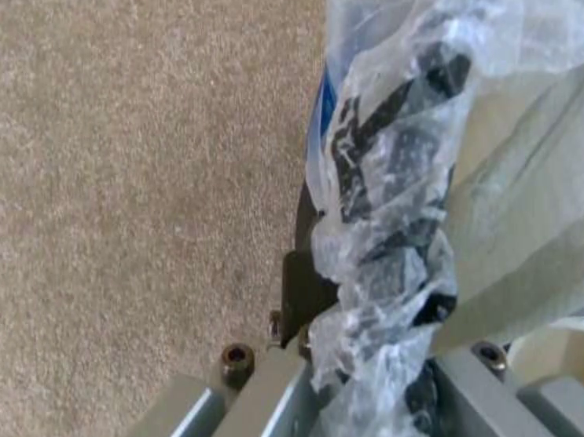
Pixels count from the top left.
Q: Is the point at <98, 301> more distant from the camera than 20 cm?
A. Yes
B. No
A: A
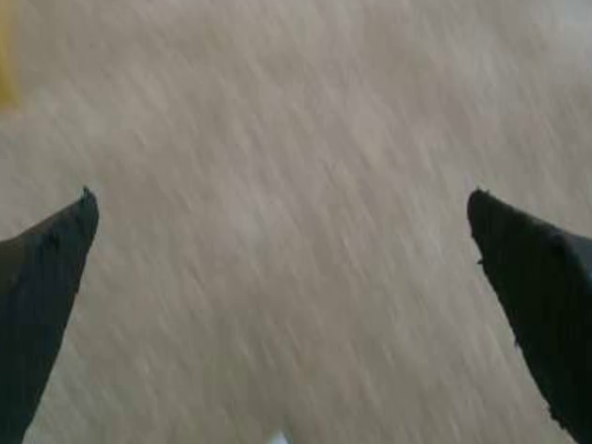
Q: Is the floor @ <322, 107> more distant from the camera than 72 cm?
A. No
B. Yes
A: A
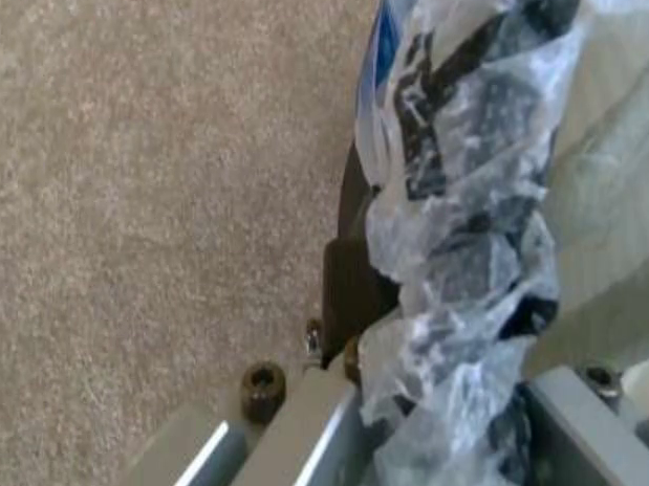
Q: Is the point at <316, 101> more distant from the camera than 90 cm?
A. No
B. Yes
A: A
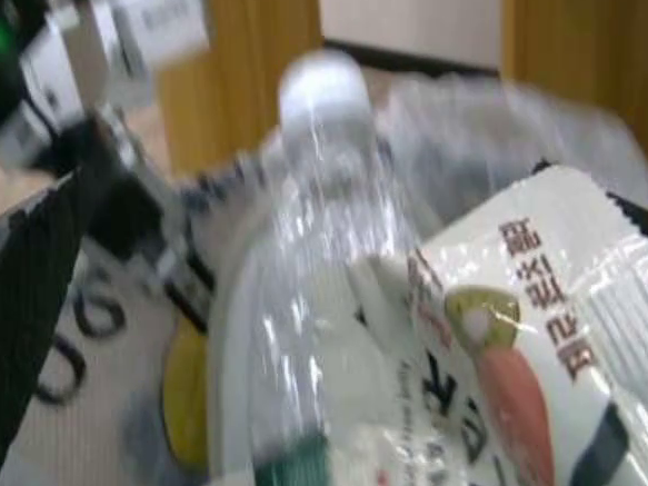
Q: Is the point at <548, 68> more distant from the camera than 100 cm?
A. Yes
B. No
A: B
